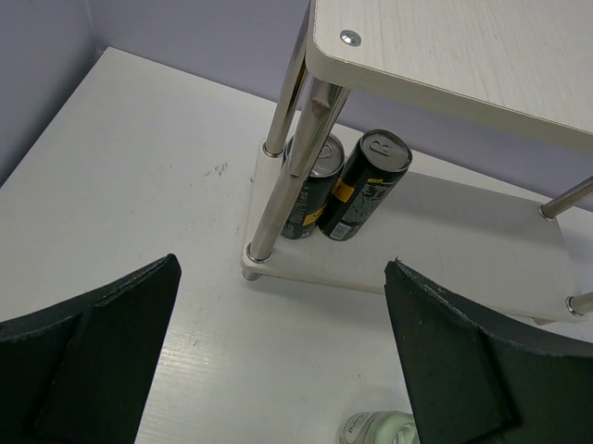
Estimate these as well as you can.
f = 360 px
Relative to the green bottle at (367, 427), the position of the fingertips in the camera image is higher.
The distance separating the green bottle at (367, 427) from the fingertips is 27.8 cm.
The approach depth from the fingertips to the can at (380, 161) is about 18.7 cm.
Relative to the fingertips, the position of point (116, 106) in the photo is higher.
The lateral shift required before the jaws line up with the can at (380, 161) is 8.5 cm to the right.
